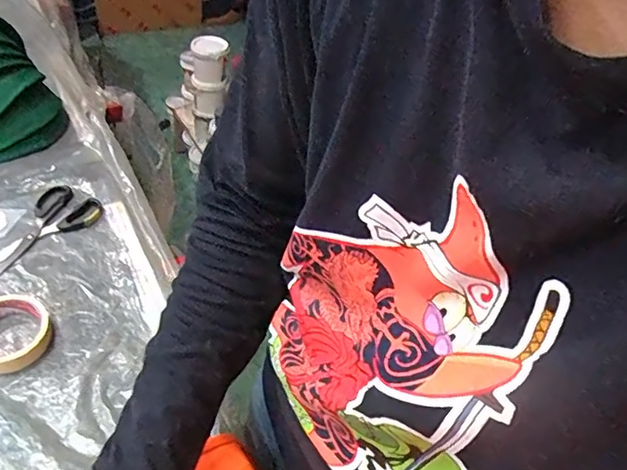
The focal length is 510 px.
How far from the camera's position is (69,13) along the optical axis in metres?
1.26

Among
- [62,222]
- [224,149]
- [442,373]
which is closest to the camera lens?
[442,373]

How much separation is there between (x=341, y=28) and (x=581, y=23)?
0.10 m

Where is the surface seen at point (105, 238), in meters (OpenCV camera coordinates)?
(-0.286, 0.004, 0.674)

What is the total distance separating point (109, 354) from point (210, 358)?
0.769ft

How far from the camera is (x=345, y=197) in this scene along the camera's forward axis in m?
0.28

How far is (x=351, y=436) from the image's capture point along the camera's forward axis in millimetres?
302

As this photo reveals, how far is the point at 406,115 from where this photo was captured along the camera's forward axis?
23.2 cm

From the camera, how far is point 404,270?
27.5 cm

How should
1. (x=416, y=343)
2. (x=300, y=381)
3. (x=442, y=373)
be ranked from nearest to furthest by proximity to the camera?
(x=442, y=373) < (x=416, y=343) < (x=300, y=381)

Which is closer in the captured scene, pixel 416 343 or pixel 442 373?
pixel 442 373

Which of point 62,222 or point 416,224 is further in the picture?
point 62,222

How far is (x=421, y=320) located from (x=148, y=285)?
0.45 m

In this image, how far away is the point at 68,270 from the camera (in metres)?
0.64

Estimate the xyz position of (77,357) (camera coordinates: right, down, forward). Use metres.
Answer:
(-0.268, 0.140, 0.549)

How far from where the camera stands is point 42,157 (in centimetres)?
80.1

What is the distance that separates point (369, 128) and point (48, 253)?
56.6 centimetres

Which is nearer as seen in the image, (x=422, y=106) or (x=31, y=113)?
(x=422, y=106)

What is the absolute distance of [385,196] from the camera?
0.26 meters

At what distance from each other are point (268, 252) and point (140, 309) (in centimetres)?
28.2

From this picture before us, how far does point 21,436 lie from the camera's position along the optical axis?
18.53 inches

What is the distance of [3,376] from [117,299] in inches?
6.09

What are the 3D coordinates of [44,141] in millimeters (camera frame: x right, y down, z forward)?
(-452, -158, 816)
